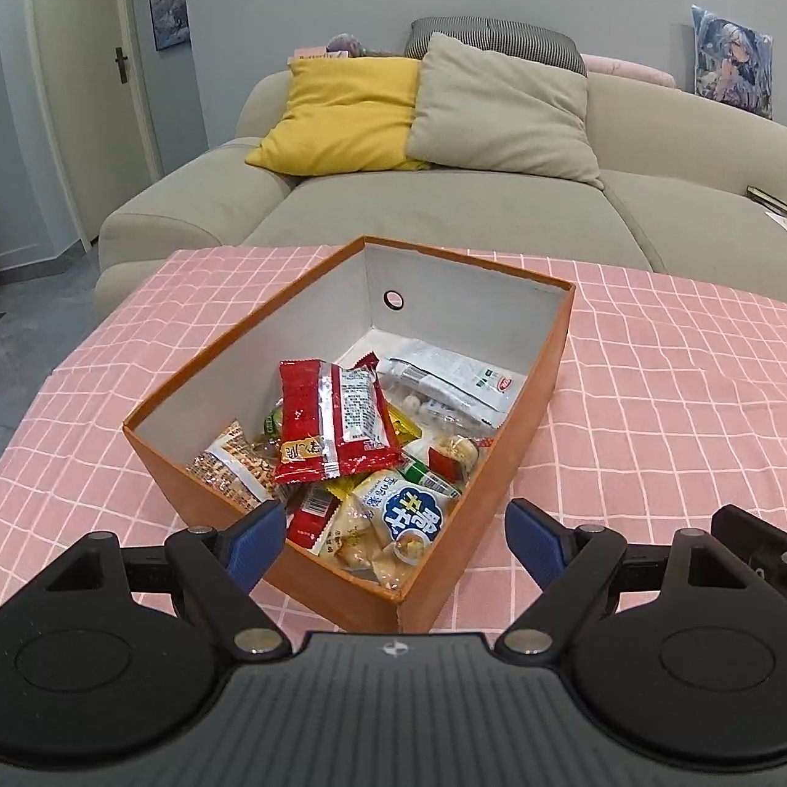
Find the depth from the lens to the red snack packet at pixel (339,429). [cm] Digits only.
31
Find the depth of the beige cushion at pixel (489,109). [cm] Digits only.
86
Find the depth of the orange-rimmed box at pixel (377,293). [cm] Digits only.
47
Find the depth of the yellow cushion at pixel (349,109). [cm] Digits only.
92
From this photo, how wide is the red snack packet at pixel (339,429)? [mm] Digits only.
78
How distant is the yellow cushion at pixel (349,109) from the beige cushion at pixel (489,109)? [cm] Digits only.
33
